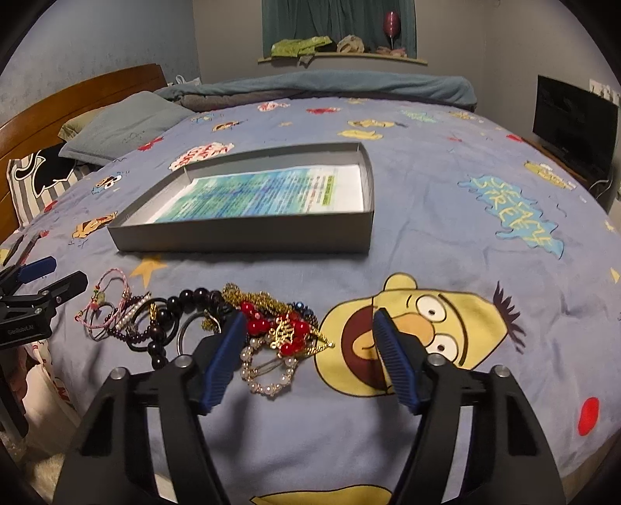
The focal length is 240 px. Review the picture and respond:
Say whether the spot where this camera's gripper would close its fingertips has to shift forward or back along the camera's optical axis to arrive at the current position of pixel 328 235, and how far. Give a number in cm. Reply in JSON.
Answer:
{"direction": "forward", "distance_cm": 4.0}

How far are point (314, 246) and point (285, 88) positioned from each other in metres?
1.187

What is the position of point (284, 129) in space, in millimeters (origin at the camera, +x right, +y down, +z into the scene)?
(-59, -316, 547)

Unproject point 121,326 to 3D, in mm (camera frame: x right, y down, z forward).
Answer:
(-176, 68, 168)

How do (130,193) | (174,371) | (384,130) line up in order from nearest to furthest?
(174,371) → (130,193) → (384,130)

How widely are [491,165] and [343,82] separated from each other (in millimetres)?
977

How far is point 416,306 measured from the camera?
0.145m

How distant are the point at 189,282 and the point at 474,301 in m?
0.225

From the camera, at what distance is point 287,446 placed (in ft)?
0.330

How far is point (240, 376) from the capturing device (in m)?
0.136

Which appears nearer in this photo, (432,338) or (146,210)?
(432,338)

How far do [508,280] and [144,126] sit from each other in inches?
48.74

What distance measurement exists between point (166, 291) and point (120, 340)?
0.230 ft

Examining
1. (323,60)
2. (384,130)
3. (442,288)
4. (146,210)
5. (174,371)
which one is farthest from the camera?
(323,60)

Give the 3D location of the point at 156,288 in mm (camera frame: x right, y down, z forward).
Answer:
(-140, 31, 189)

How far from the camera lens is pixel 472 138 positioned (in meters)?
0.446

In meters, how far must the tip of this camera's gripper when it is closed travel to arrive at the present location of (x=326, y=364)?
0.031

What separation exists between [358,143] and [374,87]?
96.8 cm

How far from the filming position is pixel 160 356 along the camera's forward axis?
144mm

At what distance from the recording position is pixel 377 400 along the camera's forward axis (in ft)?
0.368

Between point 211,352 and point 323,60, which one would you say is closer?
point 211,352

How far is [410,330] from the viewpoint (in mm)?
134

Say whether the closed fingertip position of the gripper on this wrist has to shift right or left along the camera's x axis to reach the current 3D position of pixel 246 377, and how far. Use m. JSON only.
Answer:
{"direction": "left", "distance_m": 0.040}

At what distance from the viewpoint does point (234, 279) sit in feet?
0.598

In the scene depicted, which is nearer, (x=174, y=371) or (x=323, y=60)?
(x=174, y=371)

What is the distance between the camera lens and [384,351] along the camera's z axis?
0.315ft

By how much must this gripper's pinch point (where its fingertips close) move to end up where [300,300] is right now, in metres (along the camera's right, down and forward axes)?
(-0.006, -0.005, 0.034)
